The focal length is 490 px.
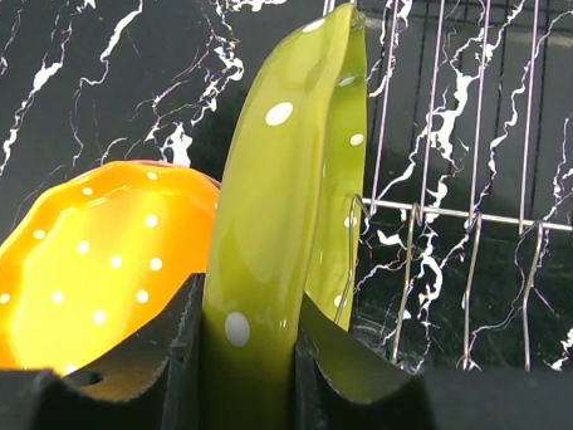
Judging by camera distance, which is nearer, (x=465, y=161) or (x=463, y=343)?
(x=463, y=343)

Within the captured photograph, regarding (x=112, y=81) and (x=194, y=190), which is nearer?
(x=194, y=190)

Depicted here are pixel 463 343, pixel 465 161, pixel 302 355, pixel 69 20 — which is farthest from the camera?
pixel 69 20

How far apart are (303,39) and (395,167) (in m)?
0.23

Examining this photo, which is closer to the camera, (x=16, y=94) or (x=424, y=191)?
(x=424, y=191)

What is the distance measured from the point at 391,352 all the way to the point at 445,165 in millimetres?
131

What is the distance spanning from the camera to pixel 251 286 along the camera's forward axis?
0.10 meters

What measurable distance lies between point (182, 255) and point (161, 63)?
0.16 metres

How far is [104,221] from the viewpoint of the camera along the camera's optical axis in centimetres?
30.5

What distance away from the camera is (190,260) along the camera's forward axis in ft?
0.97

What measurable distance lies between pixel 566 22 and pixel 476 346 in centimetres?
23.5

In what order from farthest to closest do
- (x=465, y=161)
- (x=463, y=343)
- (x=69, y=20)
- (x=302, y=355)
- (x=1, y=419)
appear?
(x=69, y=20) > (x=465, y=161) > (x=463, y=343) > (x=302, y=355) > (x=1, y=419)

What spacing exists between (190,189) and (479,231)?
0.19 metres

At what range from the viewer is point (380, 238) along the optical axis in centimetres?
33.5

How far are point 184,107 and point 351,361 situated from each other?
0.31m

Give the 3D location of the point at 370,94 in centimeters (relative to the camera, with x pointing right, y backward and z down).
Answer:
(5.9, -35.6, -8.5)

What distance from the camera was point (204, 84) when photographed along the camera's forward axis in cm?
36.1

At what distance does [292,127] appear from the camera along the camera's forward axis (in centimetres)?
11.1

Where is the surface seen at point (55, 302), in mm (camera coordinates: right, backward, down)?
(-147, -302, 56)

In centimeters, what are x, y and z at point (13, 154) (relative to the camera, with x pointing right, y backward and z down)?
(-20.6, -35.5, -4.6)

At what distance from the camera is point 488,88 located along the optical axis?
0.35m

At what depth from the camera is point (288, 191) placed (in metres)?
0.10

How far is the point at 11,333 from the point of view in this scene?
0.982 feet
